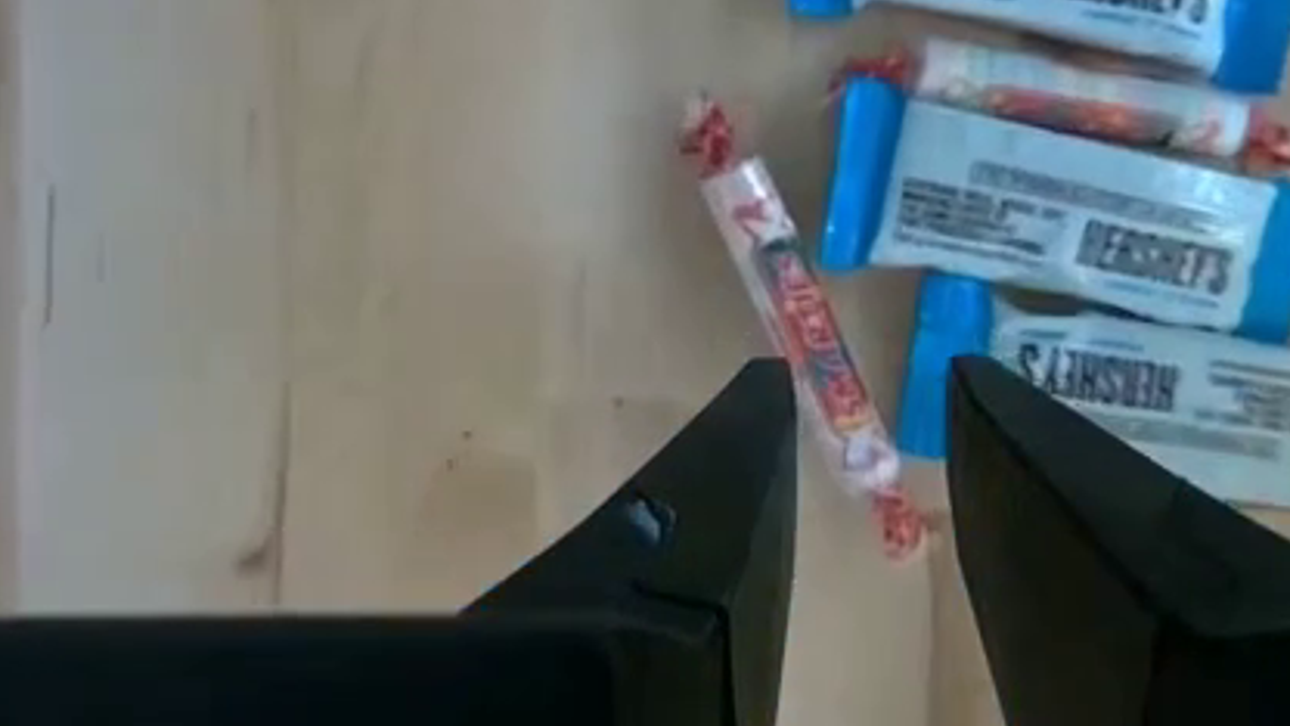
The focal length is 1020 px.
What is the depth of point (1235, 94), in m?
0.19
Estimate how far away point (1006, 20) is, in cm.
17.9
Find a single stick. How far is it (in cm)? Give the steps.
Pixel: (804, 318)
Edge pixels: (696, 101), (911, 555)
Size in the image = sqrt((911 - 696)^2 + (555 - 101)^2) = 502 px
Real size ≈ 9.4 cm
Depth = focal length * real size / size in the image = 1020 * 9.4 / 502 = 19.1 cm
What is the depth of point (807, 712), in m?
0.19
